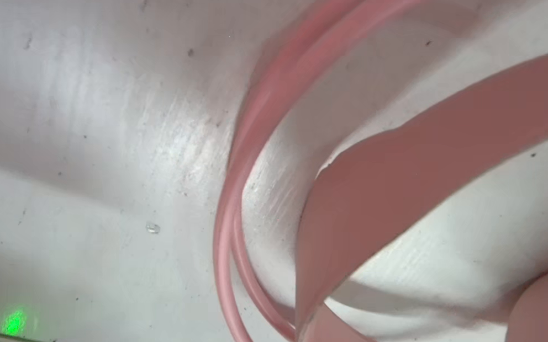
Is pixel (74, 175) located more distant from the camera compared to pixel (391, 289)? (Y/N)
N
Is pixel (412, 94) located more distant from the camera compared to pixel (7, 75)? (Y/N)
Y
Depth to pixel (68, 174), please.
12.2 centimeters
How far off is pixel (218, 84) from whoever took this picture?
11.6 centimeters
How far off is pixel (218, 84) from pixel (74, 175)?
5.6 centimeters
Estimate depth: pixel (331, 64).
11.7 centimeters
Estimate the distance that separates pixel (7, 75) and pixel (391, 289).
16.5 centimeters
